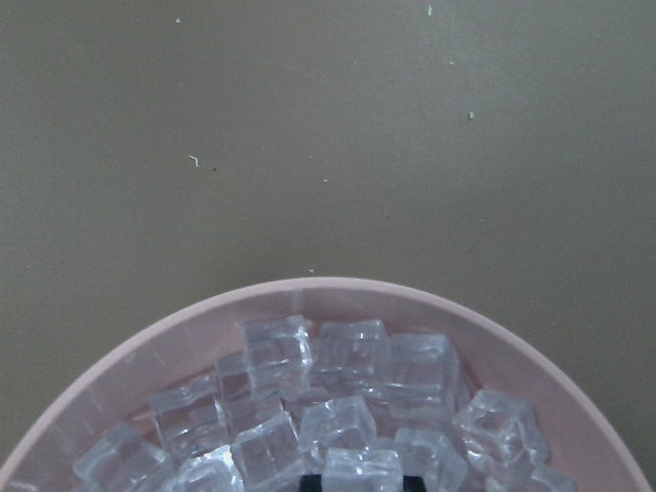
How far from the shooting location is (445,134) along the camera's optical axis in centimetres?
26.6

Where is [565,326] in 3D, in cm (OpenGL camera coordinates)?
(12.2, -4.0, -24.5)

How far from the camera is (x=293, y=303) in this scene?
0.525ft

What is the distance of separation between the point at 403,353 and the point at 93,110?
0.208m

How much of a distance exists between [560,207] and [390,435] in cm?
16.3

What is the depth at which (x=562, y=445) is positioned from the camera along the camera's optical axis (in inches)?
6.33

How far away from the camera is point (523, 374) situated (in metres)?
0.163

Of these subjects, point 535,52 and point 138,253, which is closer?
point 138,253

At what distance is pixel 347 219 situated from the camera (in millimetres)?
250

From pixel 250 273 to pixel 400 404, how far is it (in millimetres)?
105

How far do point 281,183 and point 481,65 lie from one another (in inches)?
5.43

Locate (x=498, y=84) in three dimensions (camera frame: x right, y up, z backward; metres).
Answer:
(0.099, 0.095, -0.276)

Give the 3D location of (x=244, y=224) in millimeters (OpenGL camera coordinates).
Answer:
(-43, 12, -246)

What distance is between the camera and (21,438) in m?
0.215

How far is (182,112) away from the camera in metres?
0.258

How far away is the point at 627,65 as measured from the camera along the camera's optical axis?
0.286 meters

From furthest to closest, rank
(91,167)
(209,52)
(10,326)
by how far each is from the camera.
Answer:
1. (209,52)
2. (91,167)
3. (10,326)

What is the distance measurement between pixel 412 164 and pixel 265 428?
0.157m

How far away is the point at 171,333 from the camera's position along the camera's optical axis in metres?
0.143

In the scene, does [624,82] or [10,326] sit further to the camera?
[624,82]

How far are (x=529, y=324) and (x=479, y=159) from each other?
0.093 m

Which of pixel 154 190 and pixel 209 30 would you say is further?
pixel 209 30

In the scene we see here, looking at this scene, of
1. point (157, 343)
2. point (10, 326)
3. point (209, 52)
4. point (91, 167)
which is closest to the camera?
point (157, 343)
